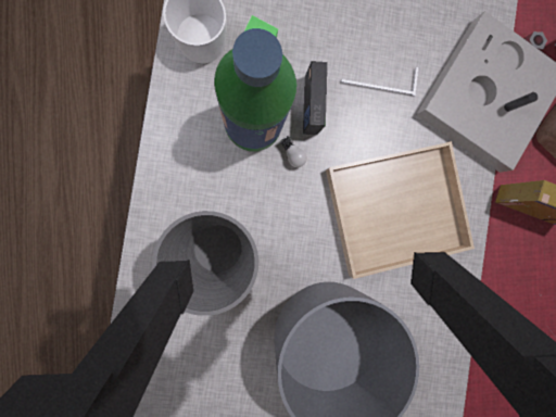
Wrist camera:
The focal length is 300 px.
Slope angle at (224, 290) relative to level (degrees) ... 83
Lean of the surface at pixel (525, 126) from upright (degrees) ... 90
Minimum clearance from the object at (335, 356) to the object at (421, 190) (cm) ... 0.9
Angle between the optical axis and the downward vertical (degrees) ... 6
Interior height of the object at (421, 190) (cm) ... 1.2
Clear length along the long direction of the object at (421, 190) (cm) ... 13.2
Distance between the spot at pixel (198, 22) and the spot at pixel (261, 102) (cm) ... 17.3
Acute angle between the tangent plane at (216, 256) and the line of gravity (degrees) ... 90
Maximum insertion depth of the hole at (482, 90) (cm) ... 1.2
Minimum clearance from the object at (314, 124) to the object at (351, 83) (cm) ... 2.4
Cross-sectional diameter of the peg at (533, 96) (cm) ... 1.0
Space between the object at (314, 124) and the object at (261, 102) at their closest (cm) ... 2.3
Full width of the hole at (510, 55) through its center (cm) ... 3.3
